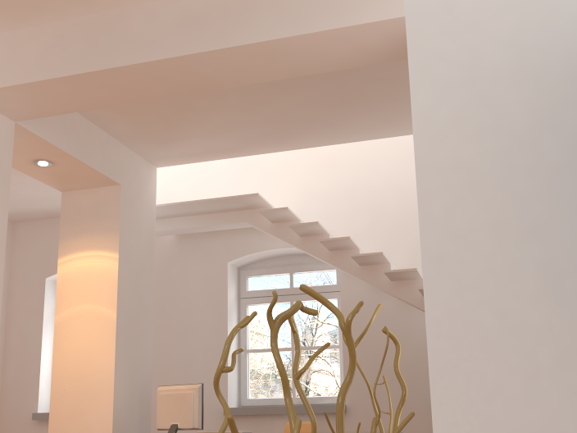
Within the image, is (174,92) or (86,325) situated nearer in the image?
(174,92)

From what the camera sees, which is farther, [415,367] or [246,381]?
[246,381]

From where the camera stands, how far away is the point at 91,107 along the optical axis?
5073mm

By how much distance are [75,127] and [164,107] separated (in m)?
0.76

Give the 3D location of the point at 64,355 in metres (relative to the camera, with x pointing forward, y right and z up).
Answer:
(6.42, -2.00, -1.24)

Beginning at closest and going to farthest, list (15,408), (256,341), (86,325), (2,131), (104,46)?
(104,46) < (2,131) < (86,325) < (15,408) < (256,341)

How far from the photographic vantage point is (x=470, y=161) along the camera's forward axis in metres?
1.21

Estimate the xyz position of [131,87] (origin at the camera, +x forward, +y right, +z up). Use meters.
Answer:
(4.80, -1.03, 0.85)

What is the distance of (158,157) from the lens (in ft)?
23.5

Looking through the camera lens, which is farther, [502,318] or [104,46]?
[104,46]

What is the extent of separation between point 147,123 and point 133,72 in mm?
1783

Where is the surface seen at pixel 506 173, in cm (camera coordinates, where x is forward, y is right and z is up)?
(119, 35, 7)

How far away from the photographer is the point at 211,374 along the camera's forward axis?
8001 millimetres

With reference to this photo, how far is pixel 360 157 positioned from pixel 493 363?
7108 mm

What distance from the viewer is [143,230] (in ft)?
23.1

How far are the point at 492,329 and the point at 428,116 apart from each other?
1.23ft

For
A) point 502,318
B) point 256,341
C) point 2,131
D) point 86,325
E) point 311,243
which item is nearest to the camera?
point 502,318

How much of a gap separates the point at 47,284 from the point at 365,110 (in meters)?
4.89

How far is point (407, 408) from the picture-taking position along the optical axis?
7297 mm

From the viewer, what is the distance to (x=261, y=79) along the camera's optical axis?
4.74 metres

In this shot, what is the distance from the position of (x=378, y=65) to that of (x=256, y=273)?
370 centimetres

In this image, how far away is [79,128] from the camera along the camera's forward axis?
6.11m

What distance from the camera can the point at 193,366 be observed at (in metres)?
8.09
